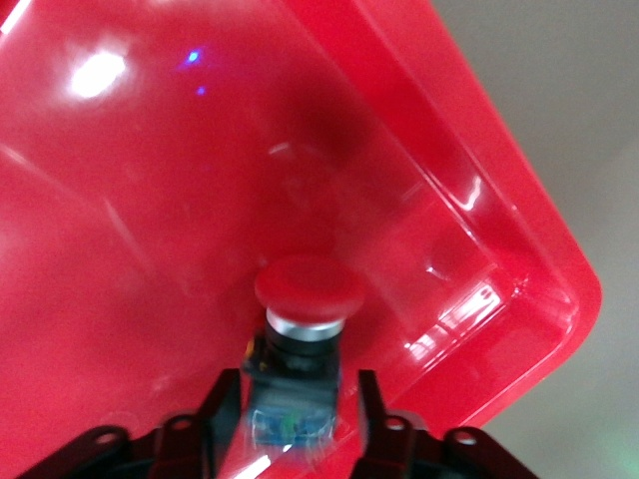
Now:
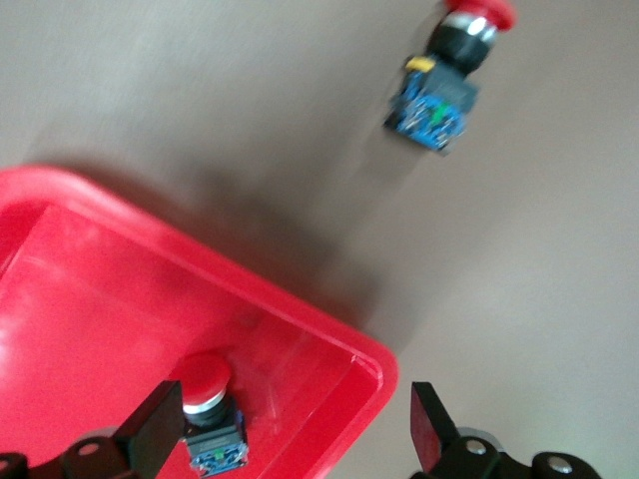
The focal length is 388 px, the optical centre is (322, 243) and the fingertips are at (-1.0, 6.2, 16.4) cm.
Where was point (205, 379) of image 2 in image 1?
[324, 288]
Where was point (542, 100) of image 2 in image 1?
out of view
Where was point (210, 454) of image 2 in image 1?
[281, 412]
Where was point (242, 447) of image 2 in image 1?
[330, 418]
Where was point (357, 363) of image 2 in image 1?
[525, 300]
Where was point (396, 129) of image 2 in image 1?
out of view
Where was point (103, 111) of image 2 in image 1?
out of view
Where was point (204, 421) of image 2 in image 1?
[296, 358]
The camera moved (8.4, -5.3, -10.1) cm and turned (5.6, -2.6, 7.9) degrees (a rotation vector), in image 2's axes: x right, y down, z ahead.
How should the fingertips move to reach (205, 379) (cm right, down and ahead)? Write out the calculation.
Match in image 1: (324, 288)
Lens distortion: small
Without the rotation = (324, 288) rotated by (-5.6, 2.6, -7.9) degrees = (351, 325)
Shift in x = 351 - 205 = 146 px
Pixels from centre = 351 - 322 = 29 px
Depth = (focal length * move right - pixels from centre * move ahead) / shift = (388 * 8.4 - 29 * (-10.1)) / 146 = (3259.2 - (-292.9)) / 146 = 3552.1 / 146 = 24.3 cm
Right of the camera = (x - centre x) * depth / focal length = (205 - 322) * 24.3 / 388 = -7.3 cm
Down from the camera = (y - centre y) * depth / focal length = (379 - 243) * 24.3 / 388 = 8.5 cm
Offset = (right, down, depth) - fingertips = (-7.3, 8.5, 24.3) - (-1.0, 6.2, 16.4) = (-6.3, 2.3, 7.9) cm
If I closed now, would that point be between the fingertips? no
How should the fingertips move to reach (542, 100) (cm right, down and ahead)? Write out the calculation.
Match in image 1: out of view, so can't triangulate
Depth ~ 25.1 cm
Right of the camera ~ 14.4 cm
Down from the camera ~ -9.4 cm
Offset = (right, down, depth) - fingertips = (14.4, -9.4, 25.1) - (-1.0, 6.2, 16.4) = (15.4, -15.6, 8.7) cm
If I closed now, would that point be between the fingertips? no
